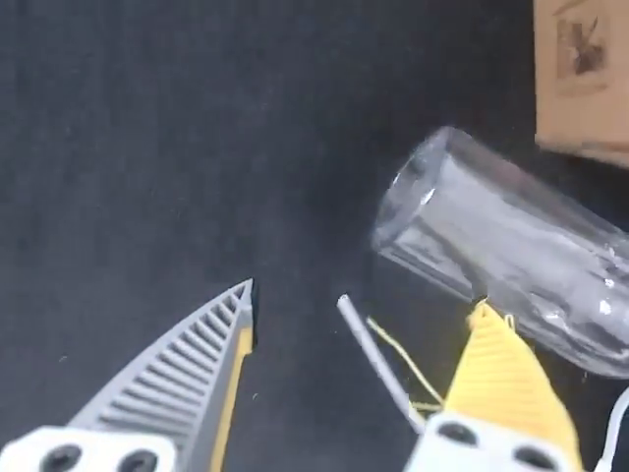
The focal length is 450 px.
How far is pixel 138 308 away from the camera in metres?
0.170

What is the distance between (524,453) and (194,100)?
0.133 m

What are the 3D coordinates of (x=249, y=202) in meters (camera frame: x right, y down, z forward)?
(-0.019, -0.010, 0.158)

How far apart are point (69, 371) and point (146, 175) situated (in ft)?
0.285

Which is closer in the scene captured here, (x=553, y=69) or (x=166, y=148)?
(x=553, y=69)

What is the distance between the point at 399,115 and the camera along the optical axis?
0.148 m

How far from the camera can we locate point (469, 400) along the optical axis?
9.1 cm

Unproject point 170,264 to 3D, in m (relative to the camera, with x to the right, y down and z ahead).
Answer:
(-0.049, 0.013, 0.165)

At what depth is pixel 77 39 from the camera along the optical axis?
14.9 centimetres

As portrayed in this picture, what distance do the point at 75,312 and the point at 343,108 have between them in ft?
0.413

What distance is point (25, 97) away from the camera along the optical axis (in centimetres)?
15.4

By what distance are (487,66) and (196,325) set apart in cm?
11.9

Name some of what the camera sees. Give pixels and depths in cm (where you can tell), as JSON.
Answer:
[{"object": "bottle", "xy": [511, 266]}, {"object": "bare counter", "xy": [148, 147], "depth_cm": 15.6}]

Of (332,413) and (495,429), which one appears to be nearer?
(495,429)

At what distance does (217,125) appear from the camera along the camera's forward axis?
15.3 centimetres

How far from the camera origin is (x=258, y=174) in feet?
0.511

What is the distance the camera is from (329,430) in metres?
0.178

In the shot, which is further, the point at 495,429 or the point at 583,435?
the point at 583,435
